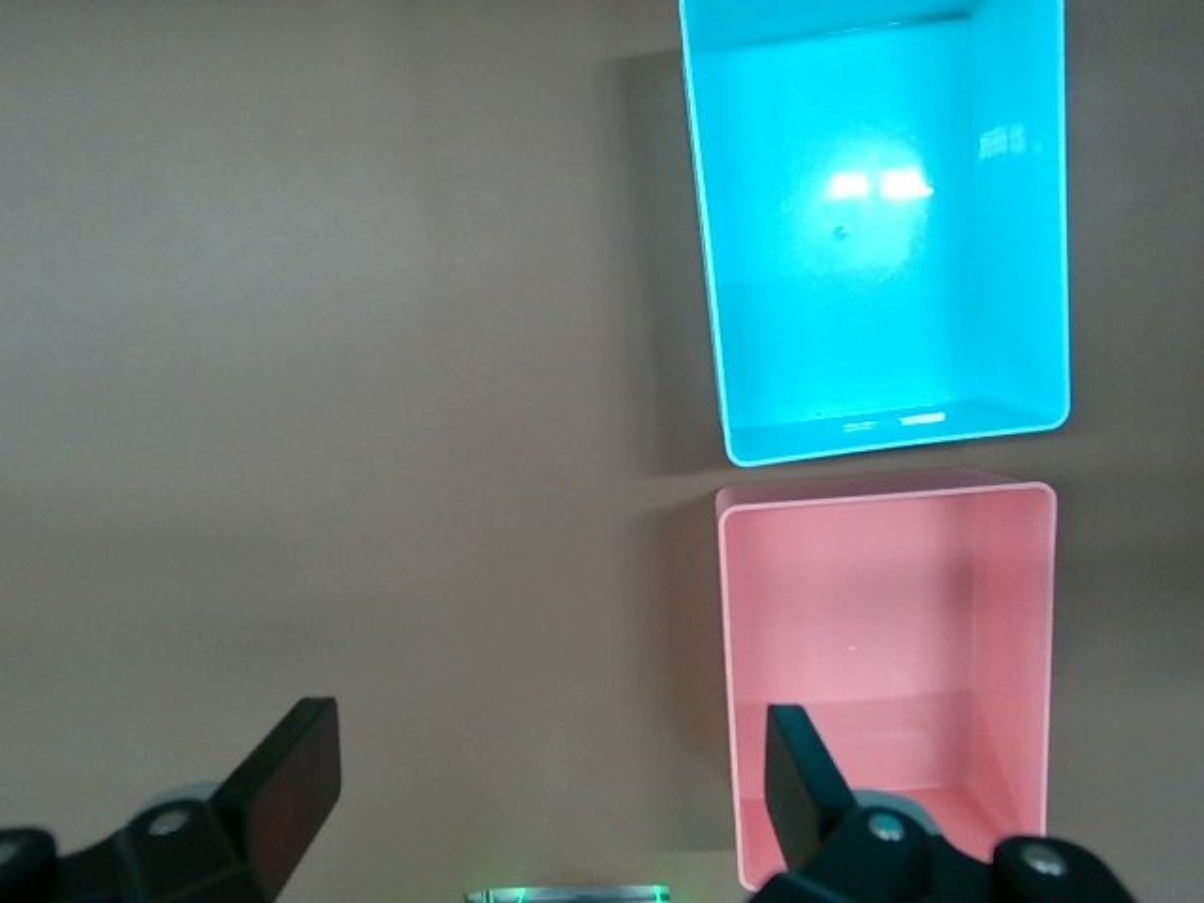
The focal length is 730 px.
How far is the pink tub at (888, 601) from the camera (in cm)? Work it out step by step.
Real size ≈ 25.4 cm
Edges: (729, 685), (1048, 668)
Size in the image = sqrt((1048 - 729)^2 + (685 - 668)^2) = 319 px
Depth = focal length * real size / size in the image = 730 * 25.4 / 319 = 58.1 cm
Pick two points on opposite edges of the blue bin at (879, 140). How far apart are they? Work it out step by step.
Real size ≈ 25.5 cm
Edges: (702, 233), (1065, 227)
Size in the image = sqrt((1065 - 702)^2 + (233 - 227)^2) = 363 px
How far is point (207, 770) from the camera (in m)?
0.683
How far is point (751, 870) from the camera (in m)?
0.593
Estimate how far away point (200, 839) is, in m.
0.103
